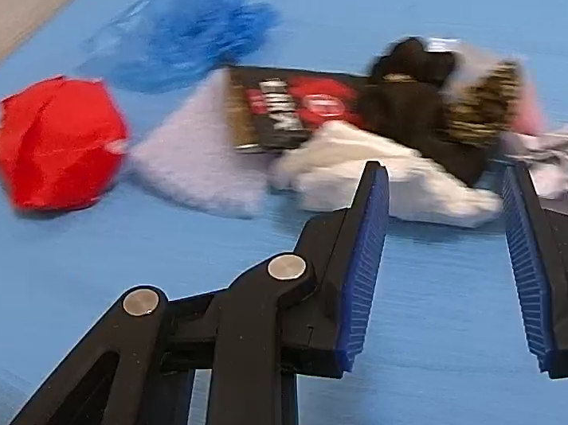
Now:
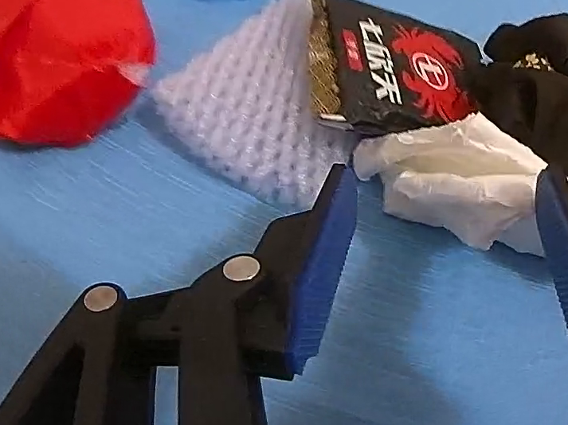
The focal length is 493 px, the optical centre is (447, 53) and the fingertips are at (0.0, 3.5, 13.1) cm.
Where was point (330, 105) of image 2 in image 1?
[246, 140]
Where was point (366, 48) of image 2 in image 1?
[267, 98]
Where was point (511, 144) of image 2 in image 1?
[376, 139]
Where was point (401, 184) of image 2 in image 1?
[303, 185]
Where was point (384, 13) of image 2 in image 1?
[283, 71]
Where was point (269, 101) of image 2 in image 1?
[210, 148]
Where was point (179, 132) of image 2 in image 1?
[153, 181]
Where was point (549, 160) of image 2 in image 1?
[411, 146]
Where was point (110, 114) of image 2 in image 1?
[105, 179]
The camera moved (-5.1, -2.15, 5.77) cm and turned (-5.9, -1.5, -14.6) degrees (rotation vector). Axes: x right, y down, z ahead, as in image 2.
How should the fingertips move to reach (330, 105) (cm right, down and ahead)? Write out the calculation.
In image 1: (246, 140)
Lens distortion: too large to triangulate
Depth ≈ 14.8 cm
Right of the camera = (x − centre x) × depth ÷ focal length = (330 − 447) × 14.8 ÷ 493 = -3.5 cm
Down from the camera = (y − centre y) × depth ÷ focal length = (105 − 53) × 14.8 ÷ 493 = 1.6 cm
From the fingertips = (right, down, depth) − fingertips = (-3.5, 1.6, 14.8) − (0.0, 3.5, 13.1) = (-3.5, -1.9, 1.7) cm
Between the fingers? no
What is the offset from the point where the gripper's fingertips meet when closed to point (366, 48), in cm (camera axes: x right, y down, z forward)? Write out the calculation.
In image 1: (267, 98)
Lens distortion: too large to triangulate
Depth ≈ 16.9 cm
Right of the camera = (x − centre x) × depth ÷ focal length = (366 − 447) × 16.9 ÷ 493 = -2.8 cm
Down from the camera = (y − centre y) × depth ÷ focal length = (48 − 53) × 16.9 ÷ 493 = -0.2 cm
From the fingertips = (right, down, depth) − fingertips = (-2.8, -0.2, 16.9) − (0.0, 3.5, 13.1) = (-2.8, -3.7, 3.8) cm
Between the fingers? no
